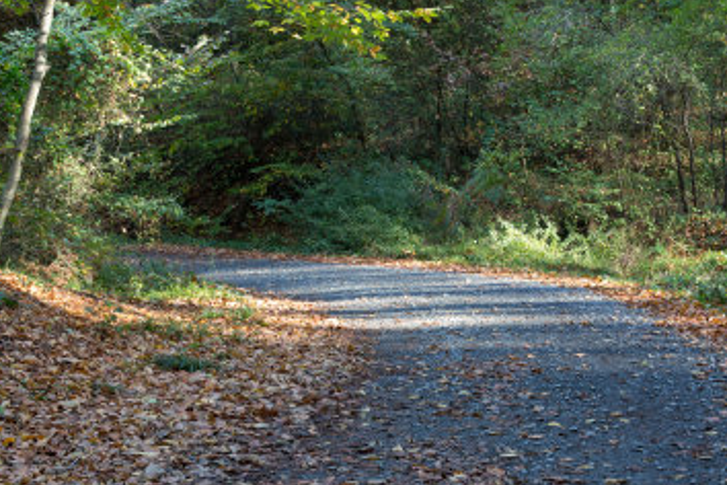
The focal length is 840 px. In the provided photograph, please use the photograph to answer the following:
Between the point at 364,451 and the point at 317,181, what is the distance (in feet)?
54.8

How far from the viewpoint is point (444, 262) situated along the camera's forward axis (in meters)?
17.3

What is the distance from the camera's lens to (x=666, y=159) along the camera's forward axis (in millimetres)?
18644

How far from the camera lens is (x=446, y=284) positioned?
45.3ft

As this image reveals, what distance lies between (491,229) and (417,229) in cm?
226

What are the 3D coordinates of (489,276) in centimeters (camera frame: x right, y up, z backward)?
(226, -61, -1483)

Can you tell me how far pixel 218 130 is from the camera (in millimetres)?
23704

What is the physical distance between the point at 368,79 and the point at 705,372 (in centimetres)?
1509

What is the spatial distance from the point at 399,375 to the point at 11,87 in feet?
21.8

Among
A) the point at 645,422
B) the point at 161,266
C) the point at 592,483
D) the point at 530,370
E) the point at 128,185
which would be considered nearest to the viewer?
the point at 592,483

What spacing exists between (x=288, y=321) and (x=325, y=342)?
123 centimetres

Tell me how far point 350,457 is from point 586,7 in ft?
59.4

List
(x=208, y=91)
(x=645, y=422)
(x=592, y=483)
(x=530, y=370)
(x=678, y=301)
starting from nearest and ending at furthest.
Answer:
(x=592, y=483)
(x=645, y=422)
(x=530, y=370)
(x=678, y=301)
(x=208, y=91)

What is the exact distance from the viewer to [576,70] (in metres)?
19.5

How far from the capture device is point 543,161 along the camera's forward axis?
2011cm

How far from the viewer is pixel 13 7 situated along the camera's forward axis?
1087cm

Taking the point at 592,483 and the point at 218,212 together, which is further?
the point at 218,212

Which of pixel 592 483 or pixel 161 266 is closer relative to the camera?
pixel 592 483

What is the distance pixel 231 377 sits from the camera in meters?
8.01

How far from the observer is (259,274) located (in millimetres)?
16048

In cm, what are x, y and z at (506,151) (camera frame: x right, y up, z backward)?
(351, 225, -2047)

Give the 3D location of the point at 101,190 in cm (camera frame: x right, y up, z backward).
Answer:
(-380, 75, -1291)

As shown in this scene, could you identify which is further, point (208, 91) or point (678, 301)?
point (208, 91)
